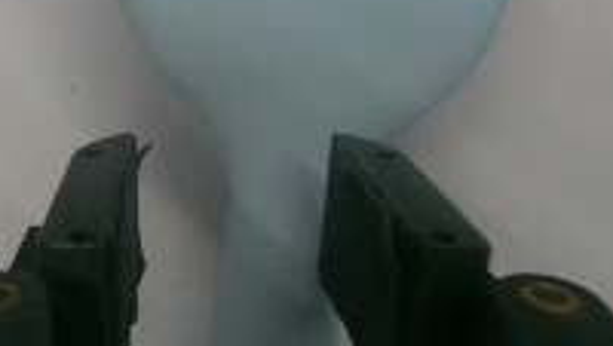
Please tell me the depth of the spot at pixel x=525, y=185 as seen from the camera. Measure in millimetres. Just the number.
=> 158
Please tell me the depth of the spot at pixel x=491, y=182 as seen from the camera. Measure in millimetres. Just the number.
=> 156
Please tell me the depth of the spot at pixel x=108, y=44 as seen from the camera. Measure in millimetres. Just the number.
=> 145
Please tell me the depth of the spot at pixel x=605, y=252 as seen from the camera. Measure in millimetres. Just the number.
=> 159
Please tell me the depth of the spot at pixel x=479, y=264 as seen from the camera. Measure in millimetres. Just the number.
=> 77
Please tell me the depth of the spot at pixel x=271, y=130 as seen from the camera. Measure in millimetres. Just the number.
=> 109
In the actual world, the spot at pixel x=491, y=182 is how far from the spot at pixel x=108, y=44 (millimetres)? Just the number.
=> 90
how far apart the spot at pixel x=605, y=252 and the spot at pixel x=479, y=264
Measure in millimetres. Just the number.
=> 93
